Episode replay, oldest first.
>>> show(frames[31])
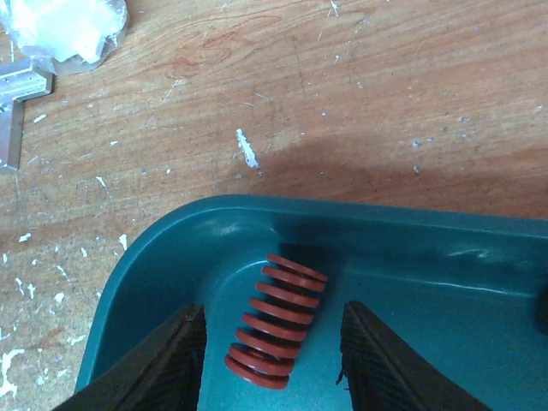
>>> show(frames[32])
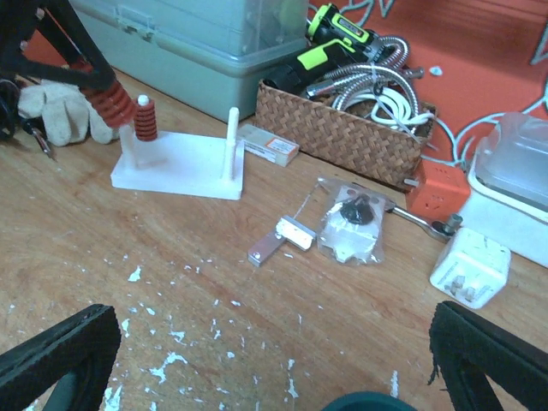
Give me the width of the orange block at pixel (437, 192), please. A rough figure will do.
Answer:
0.06m
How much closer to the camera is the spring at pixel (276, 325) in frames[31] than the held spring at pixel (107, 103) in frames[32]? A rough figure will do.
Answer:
0.12m
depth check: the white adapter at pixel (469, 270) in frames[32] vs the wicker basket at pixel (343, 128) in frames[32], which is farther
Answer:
The wicker basket
